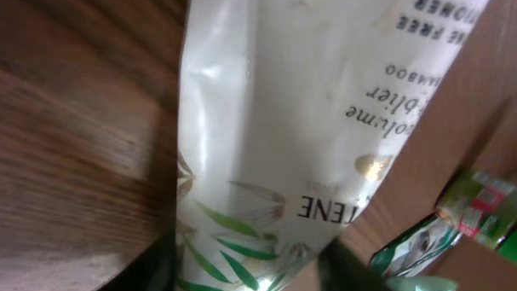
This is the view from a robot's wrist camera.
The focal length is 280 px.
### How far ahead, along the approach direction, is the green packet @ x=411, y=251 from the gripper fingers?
I'd say 6.4 in.

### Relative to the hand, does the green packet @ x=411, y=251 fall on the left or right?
Looks like right.

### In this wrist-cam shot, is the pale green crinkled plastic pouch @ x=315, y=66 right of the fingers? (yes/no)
Yes.

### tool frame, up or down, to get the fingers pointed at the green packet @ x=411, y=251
You'd move down.

